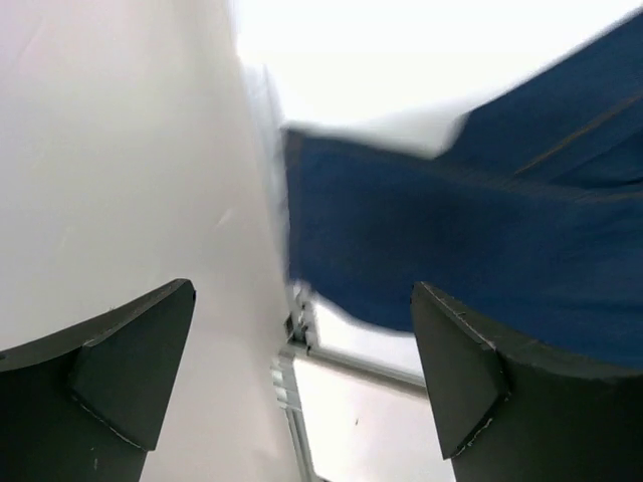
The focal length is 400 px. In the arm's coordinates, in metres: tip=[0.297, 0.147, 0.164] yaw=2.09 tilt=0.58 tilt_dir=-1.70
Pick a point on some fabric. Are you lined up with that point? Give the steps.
Fabric: pixel (520, 223)
Where the gripper would land: (415, 162)
Gap right in the picture ≈ 0.073 m
Gap up in the picture ≈ -0.027 m
Picture right, in the arm's axes = (cos(yaw), sin(yaw)) = (cos(2.09), sin(2.09)) = (-0.496, 0.868)
Picture up, in the arm's axes = (-sin(yaw), cos(yaw)) = (-0.868, -0.496)
Move = gap right × picture right + gap up × picture up = 0.073 × (-0.496, 0.868) + (-0.027) × (-0.868, -0.496) = (-0.013, 0.077) m
Goal = tip + move = (0.297, 0.147) + (-0.013, 0.077) = (0.284, 0.224) m
Length of the move = √((-0.013)² + 0.077²) = 0.078 m
Lined up (within 0.02 m)? 0.078 ≥ 0.02, so no
